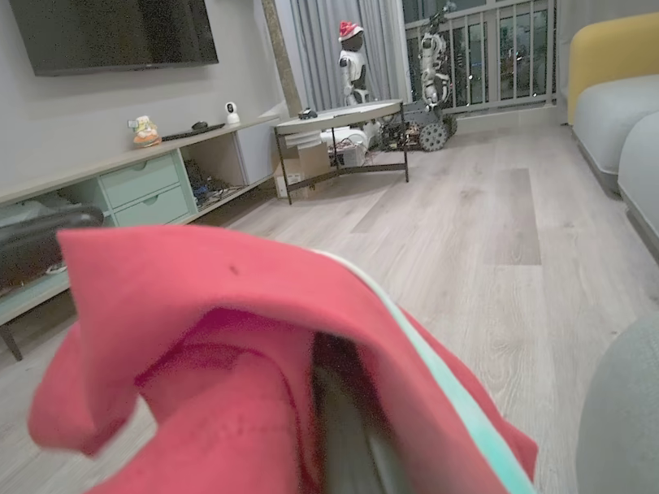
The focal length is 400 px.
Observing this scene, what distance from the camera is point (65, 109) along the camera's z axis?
1.703 meters

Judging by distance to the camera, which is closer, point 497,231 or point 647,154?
point 647,154

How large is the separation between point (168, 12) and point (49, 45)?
783mm

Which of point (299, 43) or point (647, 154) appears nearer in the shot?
point (647, 154)

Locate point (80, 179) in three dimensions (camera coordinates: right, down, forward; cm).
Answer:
(-92.1, -24.9, 142.8)

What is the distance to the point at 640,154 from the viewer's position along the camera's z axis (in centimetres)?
126.2

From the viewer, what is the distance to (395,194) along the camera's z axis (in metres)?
2.229

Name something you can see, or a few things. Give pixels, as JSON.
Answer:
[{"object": "cloth", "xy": [204, 305]}]

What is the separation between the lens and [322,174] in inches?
101.71

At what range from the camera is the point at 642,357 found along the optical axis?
40.6cm

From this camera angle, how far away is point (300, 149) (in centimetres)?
244.0

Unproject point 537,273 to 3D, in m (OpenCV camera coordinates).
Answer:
(0.606, 0.078, 1.235)

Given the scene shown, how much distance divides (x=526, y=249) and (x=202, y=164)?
1.807 m

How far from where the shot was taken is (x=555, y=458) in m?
0.689

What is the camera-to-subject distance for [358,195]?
2358 mm

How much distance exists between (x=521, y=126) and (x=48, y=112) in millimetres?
3234

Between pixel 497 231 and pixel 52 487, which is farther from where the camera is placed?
pixel 497 231

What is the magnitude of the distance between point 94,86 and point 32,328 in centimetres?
113.6
